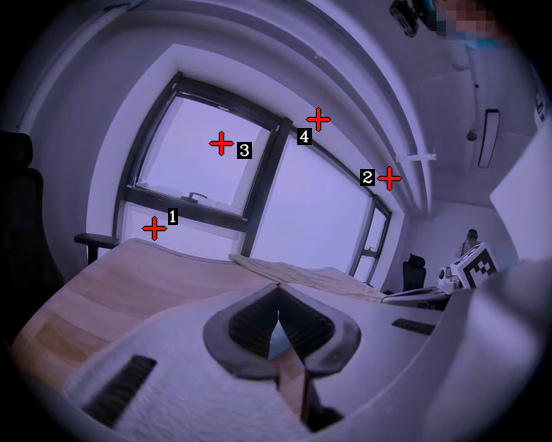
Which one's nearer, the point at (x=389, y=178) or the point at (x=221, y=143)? The point at (x=221, y=143).
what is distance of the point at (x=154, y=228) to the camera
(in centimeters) 69.1 centimeters.
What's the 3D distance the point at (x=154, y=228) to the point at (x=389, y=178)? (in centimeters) 248.3 centimeters.
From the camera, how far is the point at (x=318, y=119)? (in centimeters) 79.7 centimeters.
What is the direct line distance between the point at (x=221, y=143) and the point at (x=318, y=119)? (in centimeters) 73.5 centimeters.
